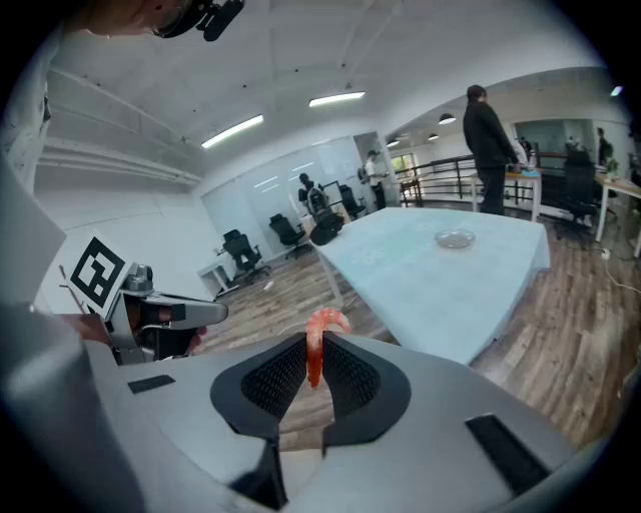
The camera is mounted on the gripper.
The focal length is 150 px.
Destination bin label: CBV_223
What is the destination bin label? CBV_223
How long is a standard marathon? A standard marathon is about 42.2 kilometres long.
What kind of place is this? It is a large office-like room with a wood-look floor and white walls.
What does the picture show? A gripper holds a shrimp in a large room, near a table with a pale blue cover and a clear dish on it, with people and office chairs in the background.
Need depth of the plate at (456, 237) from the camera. 0.5 metres
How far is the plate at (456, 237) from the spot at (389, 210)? 0.8 metres
